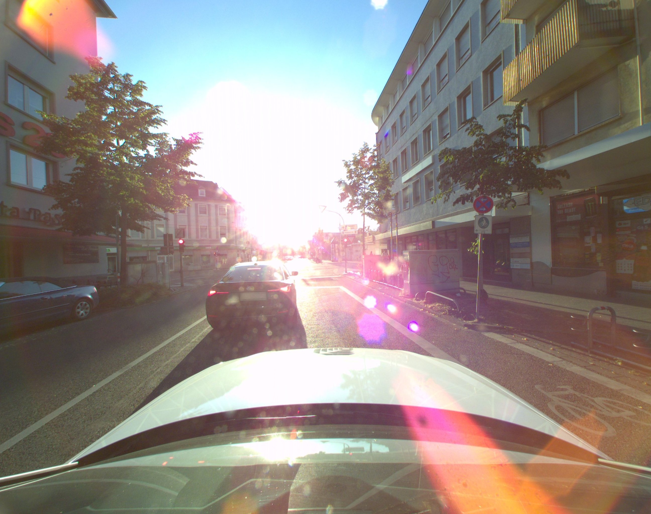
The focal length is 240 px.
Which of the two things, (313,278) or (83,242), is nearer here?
(83,242)

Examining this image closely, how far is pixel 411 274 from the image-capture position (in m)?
8.82

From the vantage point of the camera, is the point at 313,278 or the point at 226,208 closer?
the point at 313,278

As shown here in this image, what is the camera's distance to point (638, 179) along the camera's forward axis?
6.12 metres

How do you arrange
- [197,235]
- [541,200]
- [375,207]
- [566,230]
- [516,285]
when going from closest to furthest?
[566,230] < [541,200] < [516,285] < [375,207] < [197,235]

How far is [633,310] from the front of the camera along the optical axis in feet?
18.2

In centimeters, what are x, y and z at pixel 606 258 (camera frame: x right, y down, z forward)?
(802, 8, 707)

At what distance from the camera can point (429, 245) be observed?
16.8m

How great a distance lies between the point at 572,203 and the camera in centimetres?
797

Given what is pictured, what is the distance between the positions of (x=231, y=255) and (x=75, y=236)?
3211 cm

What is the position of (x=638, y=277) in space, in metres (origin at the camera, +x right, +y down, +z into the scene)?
(8.19, 0.59, 6.48)

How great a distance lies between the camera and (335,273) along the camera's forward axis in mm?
21917

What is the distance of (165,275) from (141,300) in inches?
138

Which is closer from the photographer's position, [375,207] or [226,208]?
[375,207]

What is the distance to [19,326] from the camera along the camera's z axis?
5416 millimetres

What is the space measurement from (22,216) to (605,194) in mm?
20284

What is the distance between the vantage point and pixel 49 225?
10.7 metres

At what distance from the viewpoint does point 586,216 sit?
760cm

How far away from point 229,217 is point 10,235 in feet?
112

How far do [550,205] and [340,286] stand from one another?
29.1 feet

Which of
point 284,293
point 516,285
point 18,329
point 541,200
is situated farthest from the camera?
point 516,285

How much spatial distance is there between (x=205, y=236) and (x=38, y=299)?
36.2 meters

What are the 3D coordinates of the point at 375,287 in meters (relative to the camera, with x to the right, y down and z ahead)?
(2.17, 1.48, 11.50)
